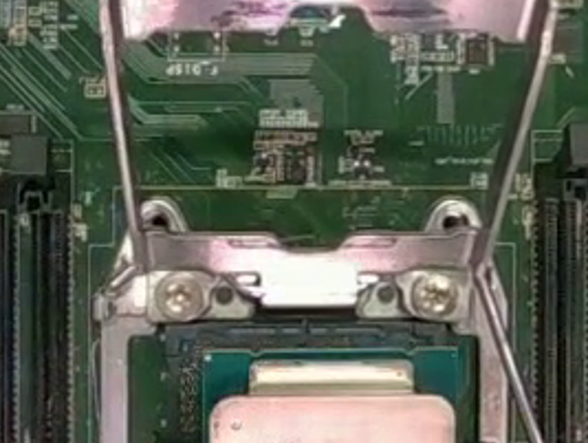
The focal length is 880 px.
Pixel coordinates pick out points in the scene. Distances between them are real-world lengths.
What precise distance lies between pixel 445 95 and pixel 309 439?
0.07 metres

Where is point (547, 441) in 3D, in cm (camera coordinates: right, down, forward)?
(4.8, 4.1, 17.0)

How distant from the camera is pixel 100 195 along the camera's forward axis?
0.16 metres

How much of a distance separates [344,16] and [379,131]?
23 millimetres

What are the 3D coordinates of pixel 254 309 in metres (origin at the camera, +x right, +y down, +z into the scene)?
(-0.007, 0.016, 0.162)

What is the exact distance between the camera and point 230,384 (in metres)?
0.15

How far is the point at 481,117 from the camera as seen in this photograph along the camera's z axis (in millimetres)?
166

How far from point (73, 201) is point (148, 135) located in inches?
0.73

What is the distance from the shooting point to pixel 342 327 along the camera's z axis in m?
0.16

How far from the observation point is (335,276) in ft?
0.53

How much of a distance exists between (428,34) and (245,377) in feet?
0.24

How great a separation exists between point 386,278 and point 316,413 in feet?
0.09

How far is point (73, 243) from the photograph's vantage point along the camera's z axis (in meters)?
0.16

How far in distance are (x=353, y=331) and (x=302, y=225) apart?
0.071 feet

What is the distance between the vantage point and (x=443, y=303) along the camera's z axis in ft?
0.54

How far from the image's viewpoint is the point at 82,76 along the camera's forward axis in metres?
0.16

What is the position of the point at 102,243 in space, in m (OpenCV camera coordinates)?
(-0.036, 0.004, 0.164)

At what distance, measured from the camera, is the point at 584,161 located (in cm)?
14.8
